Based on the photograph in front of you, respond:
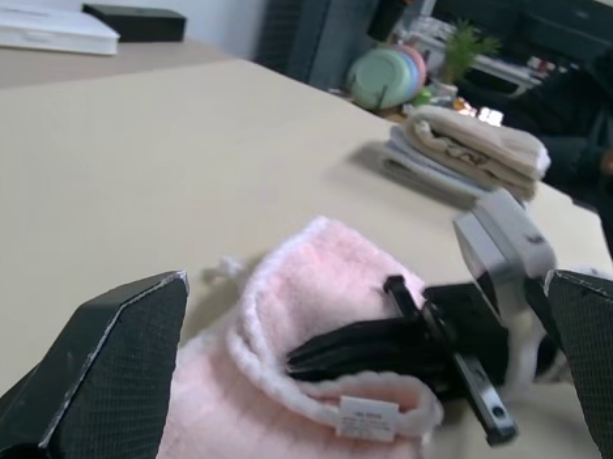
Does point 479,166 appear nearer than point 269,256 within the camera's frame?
No

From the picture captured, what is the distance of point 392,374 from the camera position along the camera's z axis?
244 millimetres

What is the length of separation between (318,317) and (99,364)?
0.699 ft

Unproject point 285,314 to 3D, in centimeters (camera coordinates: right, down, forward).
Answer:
(-1.1, 4.4, 26.8)

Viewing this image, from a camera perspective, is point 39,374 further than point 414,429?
No

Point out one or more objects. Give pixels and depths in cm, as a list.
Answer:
- tiny white tag (369, 419): 22.8 cm

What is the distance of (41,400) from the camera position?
0.199 feet

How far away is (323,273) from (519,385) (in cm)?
12.1

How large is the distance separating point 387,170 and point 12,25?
0.445 meters

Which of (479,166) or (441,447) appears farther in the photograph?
(479,166)

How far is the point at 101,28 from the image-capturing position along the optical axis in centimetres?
67.0

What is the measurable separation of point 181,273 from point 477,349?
7.36 inches

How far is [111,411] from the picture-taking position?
69 millimetres

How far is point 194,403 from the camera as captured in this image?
0.224 m

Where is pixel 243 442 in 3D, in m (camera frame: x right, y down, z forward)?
(-0.026, 0.090, 0.215)

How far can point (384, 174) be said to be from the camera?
0.591m

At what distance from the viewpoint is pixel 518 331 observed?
9.33 inches

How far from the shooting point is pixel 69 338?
7.1cm
